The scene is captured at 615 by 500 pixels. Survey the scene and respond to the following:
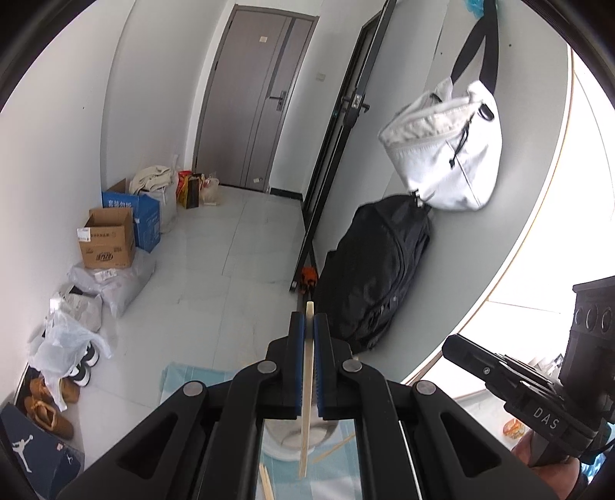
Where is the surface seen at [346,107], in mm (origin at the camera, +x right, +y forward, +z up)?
(155, 767, 600)

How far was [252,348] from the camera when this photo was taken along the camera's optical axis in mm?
916

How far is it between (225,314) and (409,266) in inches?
32.63

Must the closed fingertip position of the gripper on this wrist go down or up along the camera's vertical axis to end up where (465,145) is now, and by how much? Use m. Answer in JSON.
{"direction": "up", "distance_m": 0.216}

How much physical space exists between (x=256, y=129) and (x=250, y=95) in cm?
36.2

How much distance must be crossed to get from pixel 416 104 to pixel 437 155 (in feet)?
0.523

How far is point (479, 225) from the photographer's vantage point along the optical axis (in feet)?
1.187

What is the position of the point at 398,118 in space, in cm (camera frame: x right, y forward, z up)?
(17.2, 36.4, 27.3)

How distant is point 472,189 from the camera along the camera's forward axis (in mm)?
326

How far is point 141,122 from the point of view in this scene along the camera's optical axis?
1.008 meters

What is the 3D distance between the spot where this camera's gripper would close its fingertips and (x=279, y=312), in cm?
102.2

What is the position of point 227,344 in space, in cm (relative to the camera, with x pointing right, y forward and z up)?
(-32.5, 89.1, -33.6)

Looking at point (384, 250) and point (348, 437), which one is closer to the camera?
point (348, 437)

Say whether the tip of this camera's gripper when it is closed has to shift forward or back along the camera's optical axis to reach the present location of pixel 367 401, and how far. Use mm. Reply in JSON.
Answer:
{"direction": "back", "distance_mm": 70}

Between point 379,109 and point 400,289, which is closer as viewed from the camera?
point 400,289

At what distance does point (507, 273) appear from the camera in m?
0.316

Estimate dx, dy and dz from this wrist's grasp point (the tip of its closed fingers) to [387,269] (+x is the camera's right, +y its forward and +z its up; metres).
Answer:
(0.166, 0.338, 0.020)

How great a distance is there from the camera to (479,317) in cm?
38.1

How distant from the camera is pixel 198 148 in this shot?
6.745ft

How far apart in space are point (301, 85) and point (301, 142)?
60.1 centimetres

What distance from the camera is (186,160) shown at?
203.1 cm

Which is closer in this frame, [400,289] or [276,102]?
[400,289]

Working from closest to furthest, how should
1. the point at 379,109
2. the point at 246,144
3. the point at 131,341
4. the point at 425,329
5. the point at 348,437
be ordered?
the point at 348,437 < the point at 425,329 < the point at 131,341 < the point at 379,109 < the point at 246,144

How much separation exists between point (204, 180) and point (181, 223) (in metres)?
0.484

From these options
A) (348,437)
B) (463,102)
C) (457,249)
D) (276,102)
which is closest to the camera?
(463,102)

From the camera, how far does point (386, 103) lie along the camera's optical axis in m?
0.783

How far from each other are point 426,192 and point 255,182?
7.278 feet
